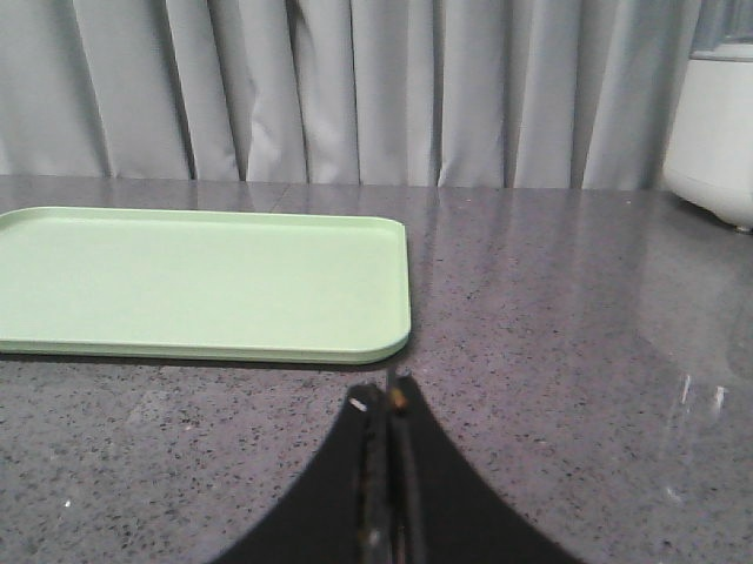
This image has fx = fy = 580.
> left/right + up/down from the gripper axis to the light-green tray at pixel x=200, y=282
To center the light-green tray at pixel x=200, y=282 on the tool axis, the gripper moves 133 millimetres to the left and 89 millimetres down.
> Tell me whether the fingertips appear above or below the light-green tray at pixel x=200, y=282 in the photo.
In the photo, the fingertips are below the light-green tray at pixel x=200, y=282.
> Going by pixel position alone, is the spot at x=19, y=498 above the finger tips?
No.
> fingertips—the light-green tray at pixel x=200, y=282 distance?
The fingertips are 339 millimetres from the light-green tray at pixel x=200, y=282.
